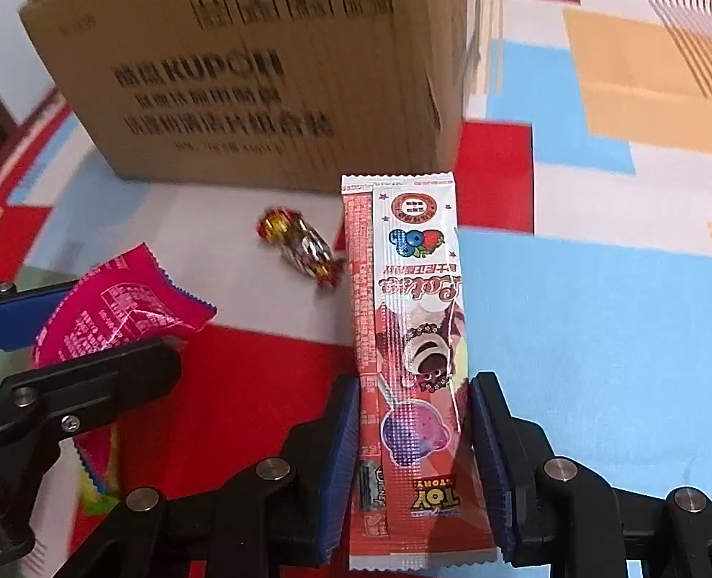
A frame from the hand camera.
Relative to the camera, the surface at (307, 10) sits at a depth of 13 centimeters.
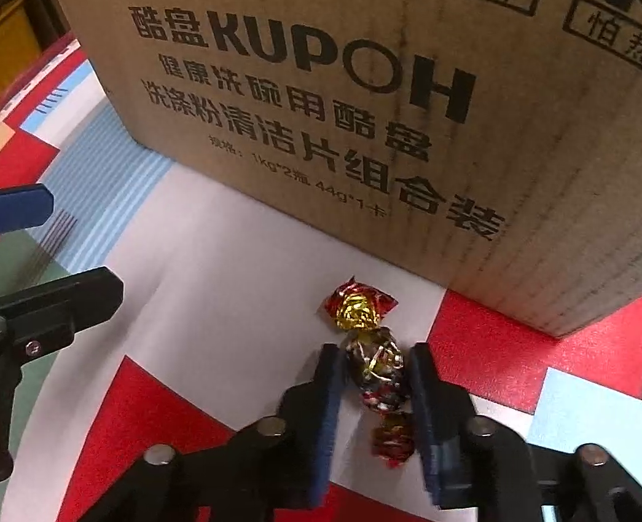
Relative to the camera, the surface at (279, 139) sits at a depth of 11 centimeters.
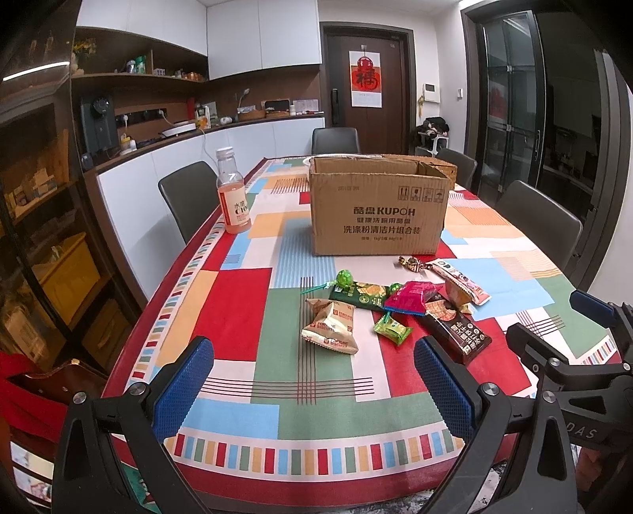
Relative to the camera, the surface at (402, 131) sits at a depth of 229 centimeters.
